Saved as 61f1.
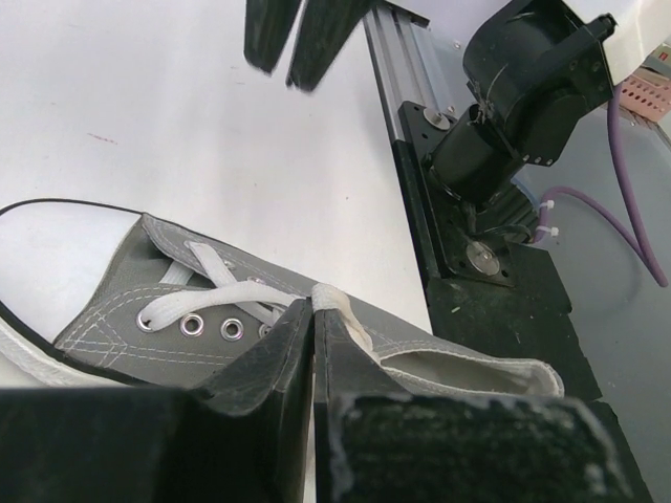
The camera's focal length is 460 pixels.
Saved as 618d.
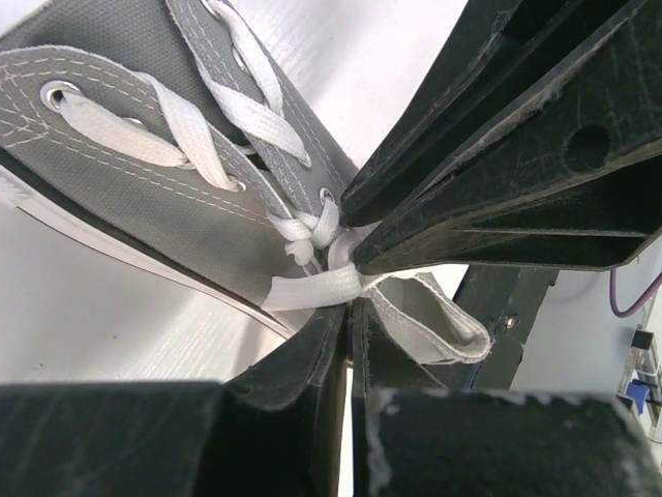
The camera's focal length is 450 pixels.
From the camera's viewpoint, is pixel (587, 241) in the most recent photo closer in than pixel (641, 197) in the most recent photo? no
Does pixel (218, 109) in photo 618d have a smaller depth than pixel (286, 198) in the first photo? yes
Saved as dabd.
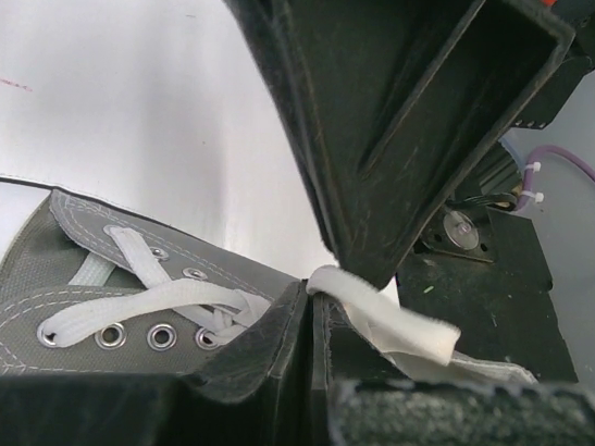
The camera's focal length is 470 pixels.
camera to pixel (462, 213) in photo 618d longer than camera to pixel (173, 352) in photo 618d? no
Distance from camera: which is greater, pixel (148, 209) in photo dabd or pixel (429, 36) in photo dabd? pixel (148, 209) in photo dabd
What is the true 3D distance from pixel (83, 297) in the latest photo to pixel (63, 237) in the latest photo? 2.6 cm
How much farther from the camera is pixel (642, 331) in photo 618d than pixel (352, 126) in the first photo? 30.9 cm
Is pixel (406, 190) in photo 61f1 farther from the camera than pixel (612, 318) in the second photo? no
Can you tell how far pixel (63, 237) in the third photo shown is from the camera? 16.7 cm
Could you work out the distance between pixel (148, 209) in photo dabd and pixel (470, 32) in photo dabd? 17.2 cm
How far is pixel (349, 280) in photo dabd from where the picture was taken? 12.5 cm
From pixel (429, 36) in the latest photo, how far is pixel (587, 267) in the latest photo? 34.5 cm
